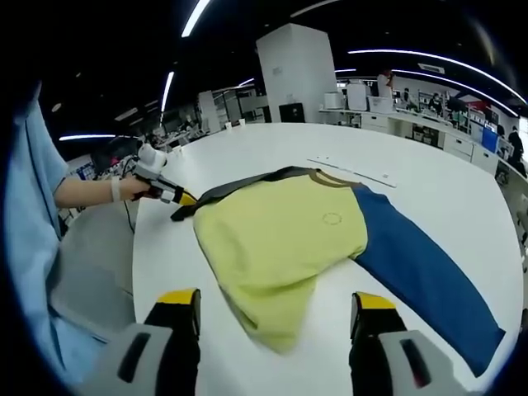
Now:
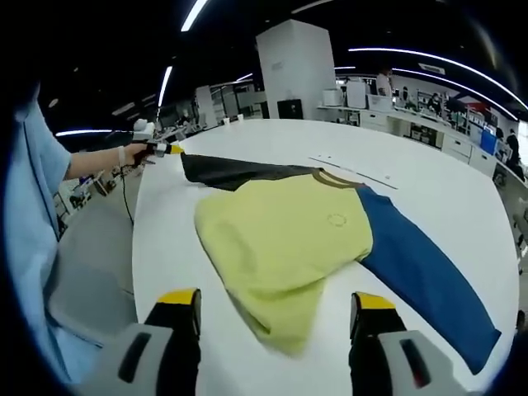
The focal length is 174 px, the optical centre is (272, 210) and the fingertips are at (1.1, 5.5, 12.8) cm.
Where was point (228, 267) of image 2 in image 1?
[222, 265]
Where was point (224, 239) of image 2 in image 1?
[220, 239]
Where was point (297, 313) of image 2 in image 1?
[287, 310]
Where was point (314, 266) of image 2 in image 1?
[307, 264]
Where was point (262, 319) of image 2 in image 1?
[251, 315]
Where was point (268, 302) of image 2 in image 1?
[258, 298]
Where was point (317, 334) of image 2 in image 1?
[307, 331]
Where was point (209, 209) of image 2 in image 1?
[207, 212]
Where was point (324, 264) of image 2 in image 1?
[317, 262]
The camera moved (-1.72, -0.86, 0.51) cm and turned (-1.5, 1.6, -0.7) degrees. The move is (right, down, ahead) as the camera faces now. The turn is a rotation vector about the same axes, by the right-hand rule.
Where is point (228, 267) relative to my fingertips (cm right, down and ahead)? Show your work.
Same point in image 1: (222, 265)
Lens distortion: small
Corrected for the turn = (222, 265) rotated by (1.5, -1.6, 0.7) degrees = (216, 260)
Shift in x = 216 - 228 = -12 px
Pixels from centre = 216 - 272 = -56 px
Depth = (focal length * move right - pixels from centre * move ahead) / shift = (174 * (-1.72) - (-56) * 0.51) / (-12) = (-299.28 - (-28.56)) / (-12) = -270.72 / (-12) = 22.6 cm
Right of the camera: about -6.0 cm
Down from the camera: about 7.9 cm
Offset = (right, down, depth) - fingertips = (-6.0, 7.9, 22.6) - (1.1, 5.5, 12.8) = (-7.1, 2.4, 9.8) cm
If I closed now, would that point be between the fingertips? no
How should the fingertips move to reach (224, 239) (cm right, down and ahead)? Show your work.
Same point in image 1: (220, 239)
Lens distortion: small
Corrected for the turn = (220, 239) rotated by (1.5, -1.6, 0.7) degrees = (215, 234)
Shift in x = 215 - 224 = -9 px, too small to triangulate
Estimated depth: about 27.3 cm
Right of the camera: about -7.8 cm
Down from the camera: about 4.7 cm
Offset = (right, down, depth) - fingertips = (-7.8, 4.7, 27.3) - (1.1, 5.5, 12.8) = (-8.9, -0.8, 14.5) cm
If I closed now, would that point be between the fingertips? no
